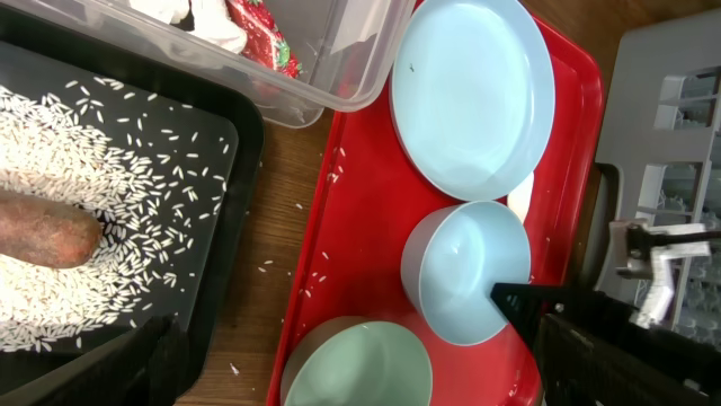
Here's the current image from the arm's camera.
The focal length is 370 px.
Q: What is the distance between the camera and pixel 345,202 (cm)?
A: 28.7
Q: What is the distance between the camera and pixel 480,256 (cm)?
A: 34.5
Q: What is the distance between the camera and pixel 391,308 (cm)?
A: 31.5
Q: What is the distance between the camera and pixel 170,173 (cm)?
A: 23.1
